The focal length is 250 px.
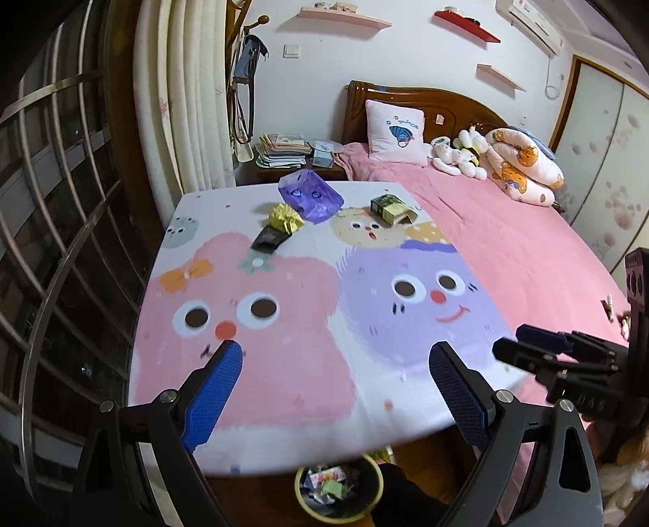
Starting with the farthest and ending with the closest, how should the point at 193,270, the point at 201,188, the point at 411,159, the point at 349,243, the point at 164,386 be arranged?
the point at 411,159 > the point at 201,188 > the point at 349,243 > the point at 193,270 > the point at 164,386

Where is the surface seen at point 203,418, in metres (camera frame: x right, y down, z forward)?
(-0.049, 0.053, 0.073)

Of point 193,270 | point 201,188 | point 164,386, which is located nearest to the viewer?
point 164,386

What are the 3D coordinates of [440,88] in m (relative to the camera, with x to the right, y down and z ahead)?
(0.725, -1.287, 1.239)

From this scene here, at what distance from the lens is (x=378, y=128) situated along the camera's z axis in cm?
118.9

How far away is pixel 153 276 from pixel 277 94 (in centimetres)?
127.6

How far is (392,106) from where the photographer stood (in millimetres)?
1166

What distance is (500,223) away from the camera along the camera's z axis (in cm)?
102.6

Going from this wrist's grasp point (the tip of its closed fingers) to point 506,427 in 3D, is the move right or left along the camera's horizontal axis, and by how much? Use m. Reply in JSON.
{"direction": "right", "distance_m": 0.055}

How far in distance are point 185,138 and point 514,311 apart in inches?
44.26

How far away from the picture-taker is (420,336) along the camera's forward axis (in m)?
0.395

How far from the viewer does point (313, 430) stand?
0.918ft

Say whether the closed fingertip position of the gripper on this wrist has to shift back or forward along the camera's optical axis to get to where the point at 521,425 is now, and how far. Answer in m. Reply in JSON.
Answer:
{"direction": "back", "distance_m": 0.077}

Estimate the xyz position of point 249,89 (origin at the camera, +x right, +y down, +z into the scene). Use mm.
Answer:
(-405, -895, 898)

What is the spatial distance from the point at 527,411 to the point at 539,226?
5.510 ft

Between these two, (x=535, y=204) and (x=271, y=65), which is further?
(x=535, y=204)

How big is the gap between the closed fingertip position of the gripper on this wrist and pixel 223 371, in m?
0.060

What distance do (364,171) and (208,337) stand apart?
107.0cm

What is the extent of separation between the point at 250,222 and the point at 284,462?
1.595 feet

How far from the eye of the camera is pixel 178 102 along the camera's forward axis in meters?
0.452

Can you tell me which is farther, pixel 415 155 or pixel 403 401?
pixel 415 155

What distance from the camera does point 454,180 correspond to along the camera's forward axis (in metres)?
1.257

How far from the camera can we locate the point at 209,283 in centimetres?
41.7

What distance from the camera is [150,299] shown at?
370mm

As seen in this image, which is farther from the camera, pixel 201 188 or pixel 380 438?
pixel 201 188

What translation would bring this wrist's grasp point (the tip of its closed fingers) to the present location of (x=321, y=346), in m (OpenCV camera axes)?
(-0.019, 0.071, 0.236)

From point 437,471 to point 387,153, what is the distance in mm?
1538
